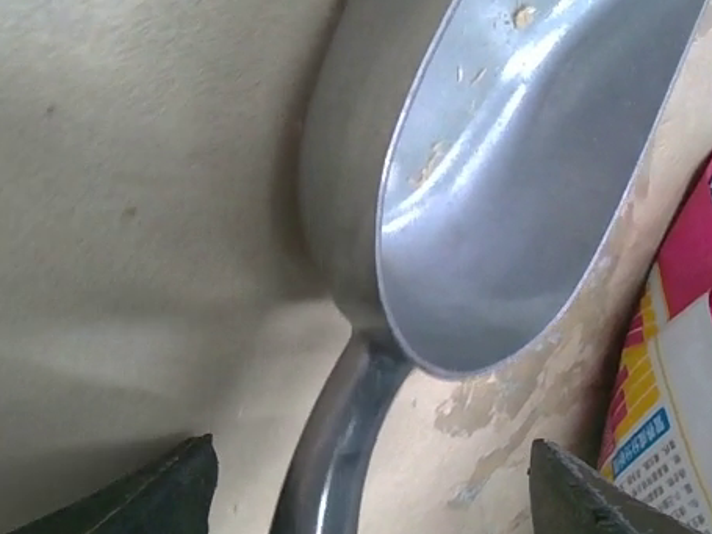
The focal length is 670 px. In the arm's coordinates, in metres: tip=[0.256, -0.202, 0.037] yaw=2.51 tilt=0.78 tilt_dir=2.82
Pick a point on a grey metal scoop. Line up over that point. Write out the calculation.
Grey metal scoop: at (501, 63)
Going straight down, the gripper lands at: (293, 392)
Offset right in the image ~ 0.060 m
Offset up in the image ~ 0.069 m
Image right, in the arm's axes = (cos(yaw), sin(yaw)) = (cos(2.51), sin(2.51)) = (-0.807, 0.590)
Image up, in the arm's axes = (-sin(yaw), cos(yaw)) = (-0.590, -0.807)
Move = offset right * image right + offset up * image up = 0.060 * (-0.807, 0.590) + 0.069 * (-0.590, -0.807) = (-0.089, -0.020) m
New position = tip + move = (0.256, -0.202) + (-0.089, -0.020) = (0.167, -0.222) m
Length of the move = sqrt((-0.089)**2 + (-0.020)**2) = 0.091 m
Already lined up (within 0.02 m)? 0.091 >= 0.02, so no
